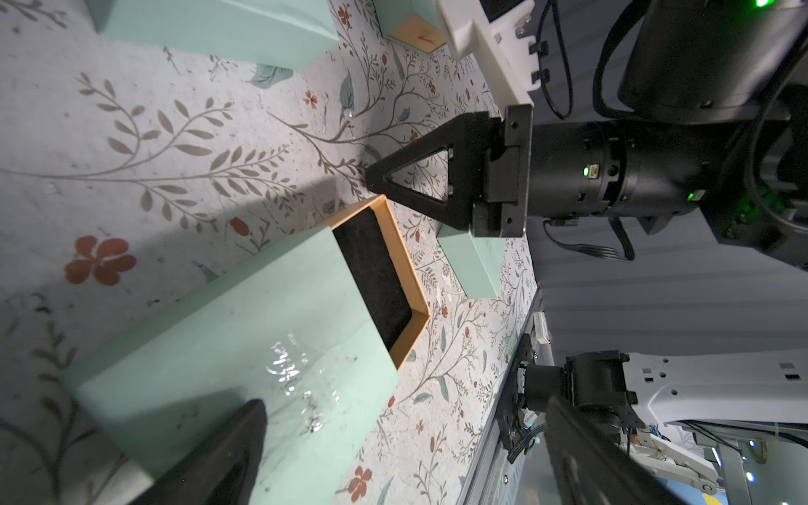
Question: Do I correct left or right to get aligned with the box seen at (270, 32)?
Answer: Left

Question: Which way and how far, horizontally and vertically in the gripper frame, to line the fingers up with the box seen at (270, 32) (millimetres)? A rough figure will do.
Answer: Left by 61 millimetres, up by 114 millimetres

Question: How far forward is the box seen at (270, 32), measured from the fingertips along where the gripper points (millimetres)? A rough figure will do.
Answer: 97 millimetres

